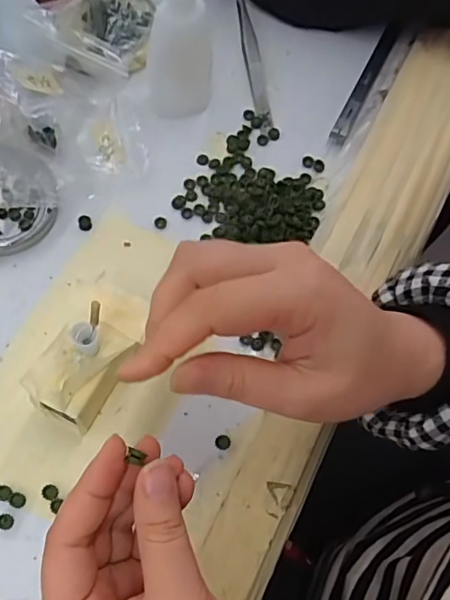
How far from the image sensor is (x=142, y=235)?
34.6 cm

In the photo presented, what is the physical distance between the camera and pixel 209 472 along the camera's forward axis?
0.27 metres

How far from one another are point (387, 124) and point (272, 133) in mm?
81

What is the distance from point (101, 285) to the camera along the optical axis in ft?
0.94

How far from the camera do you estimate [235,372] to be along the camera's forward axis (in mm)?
199

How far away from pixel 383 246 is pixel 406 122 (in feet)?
0.34

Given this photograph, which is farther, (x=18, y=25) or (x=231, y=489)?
(x=18, y=25)

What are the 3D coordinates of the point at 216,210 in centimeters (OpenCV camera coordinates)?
(-0.8, -5.4, 36.0)

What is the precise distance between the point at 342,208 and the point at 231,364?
202 millimetres

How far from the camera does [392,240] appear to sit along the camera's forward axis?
1.174 feet

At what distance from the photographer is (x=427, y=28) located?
18.29 inches

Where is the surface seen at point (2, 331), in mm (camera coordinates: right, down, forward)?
(-139, 21, 301)

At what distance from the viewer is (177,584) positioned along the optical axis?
159 mm

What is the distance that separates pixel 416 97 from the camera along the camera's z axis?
0.42 meters

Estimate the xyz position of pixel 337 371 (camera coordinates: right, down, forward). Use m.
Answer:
(0.044, 0.031, 0.204)

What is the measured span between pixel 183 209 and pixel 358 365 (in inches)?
7.65

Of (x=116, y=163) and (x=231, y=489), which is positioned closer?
(x=231, y=489)

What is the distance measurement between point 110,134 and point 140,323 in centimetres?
16.2

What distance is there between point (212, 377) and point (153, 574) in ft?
0.26

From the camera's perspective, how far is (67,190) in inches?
13.71
